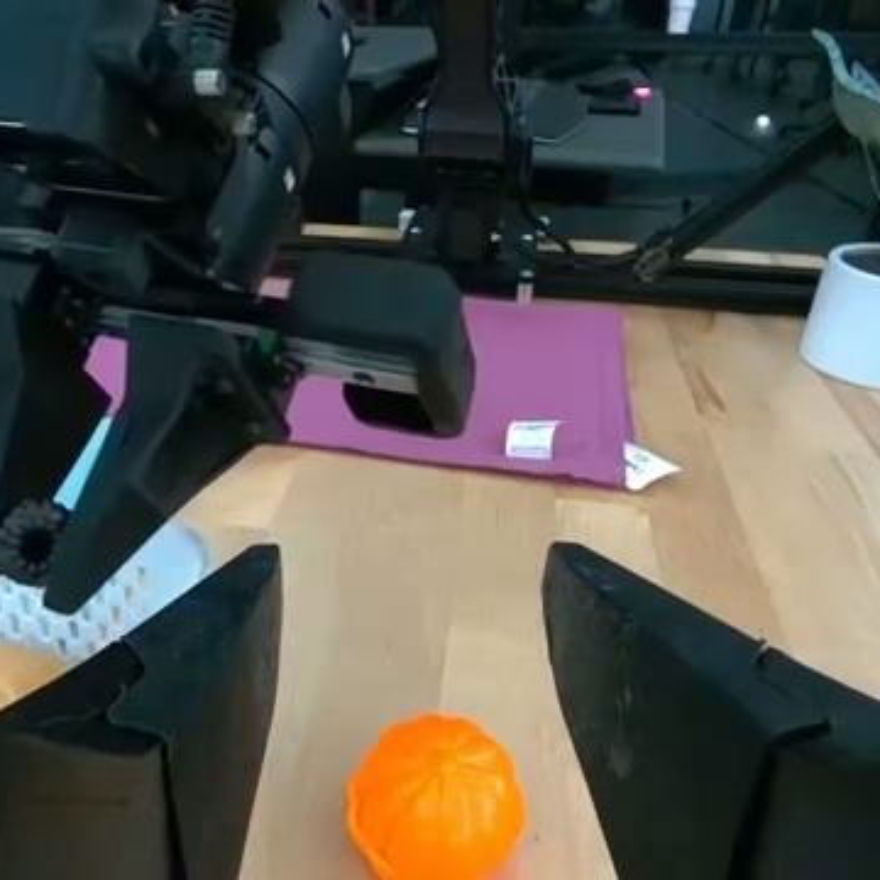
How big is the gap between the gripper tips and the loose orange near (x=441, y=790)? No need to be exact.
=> 0.15 m
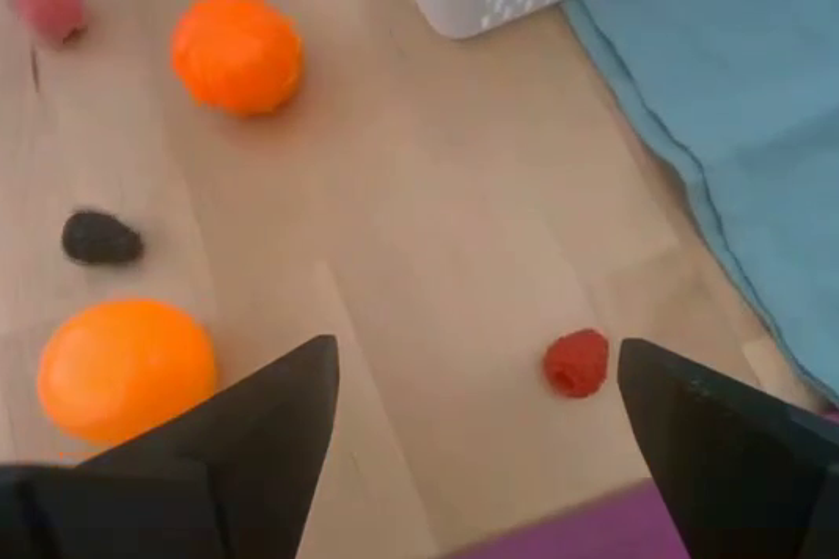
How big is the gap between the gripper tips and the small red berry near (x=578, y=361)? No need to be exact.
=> 0.09 m
